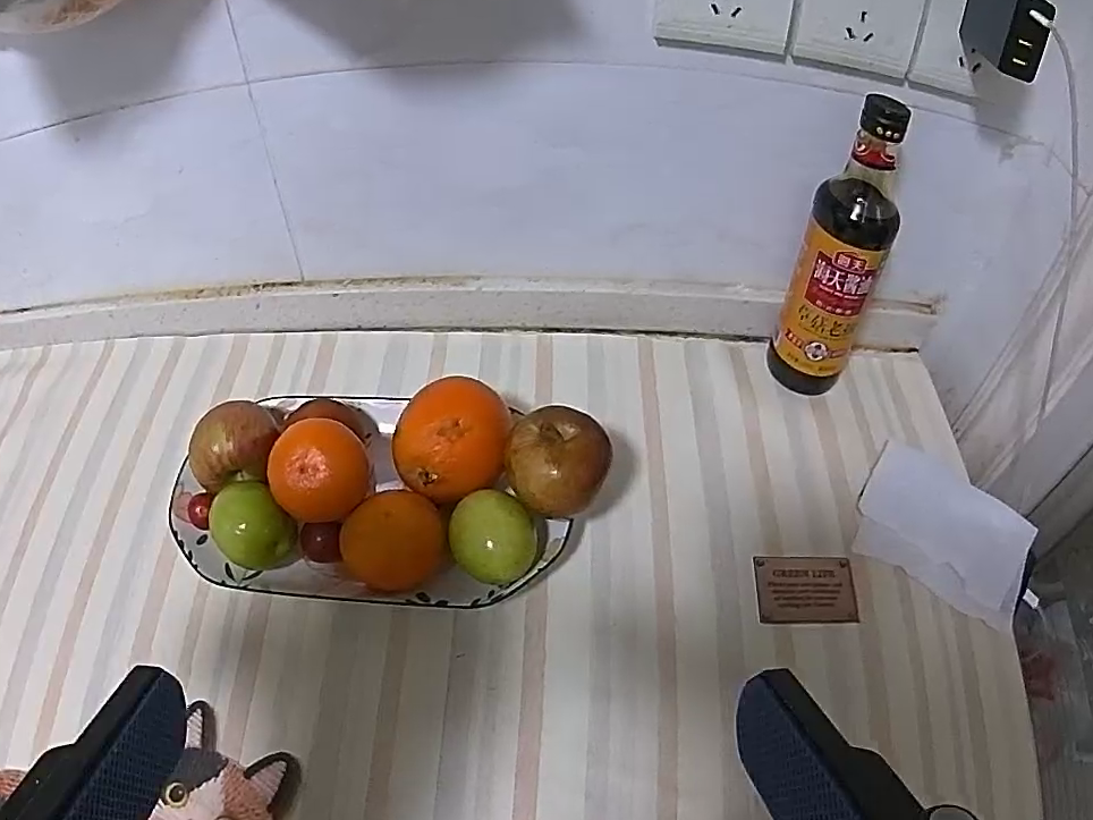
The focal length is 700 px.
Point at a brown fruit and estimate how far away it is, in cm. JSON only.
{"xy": [561, 456], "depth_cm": 39.5}
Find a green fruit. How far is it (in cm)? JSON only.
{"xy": [492, 527], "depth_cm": 40.0}
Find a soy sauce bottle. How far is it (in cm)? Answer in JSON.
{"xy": [850, 230], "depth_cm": 38.6}
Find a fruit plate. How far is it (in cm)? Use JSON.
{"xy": [303, 578], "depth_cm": 44.1}
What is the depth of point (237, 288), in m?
0.561
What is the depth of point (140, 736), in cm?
9.3
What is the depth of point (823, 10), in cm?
31.2
